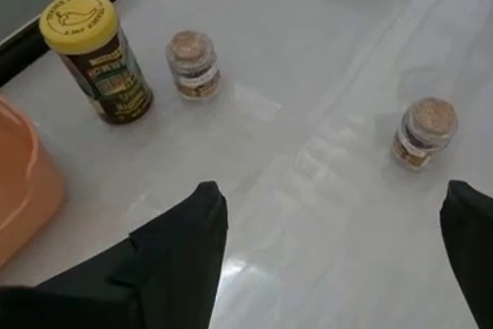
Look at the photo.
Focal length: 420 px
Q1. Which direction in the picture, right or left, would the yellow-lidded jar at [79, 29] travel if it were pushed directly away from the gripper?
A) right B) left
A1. B

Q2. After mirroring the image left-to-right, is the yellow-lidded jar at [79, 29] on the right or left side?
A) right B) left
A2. A

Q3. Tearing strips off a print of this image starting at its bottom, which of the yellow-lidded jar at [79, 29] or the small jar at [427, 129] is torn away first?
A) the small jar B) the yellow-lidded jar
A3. A

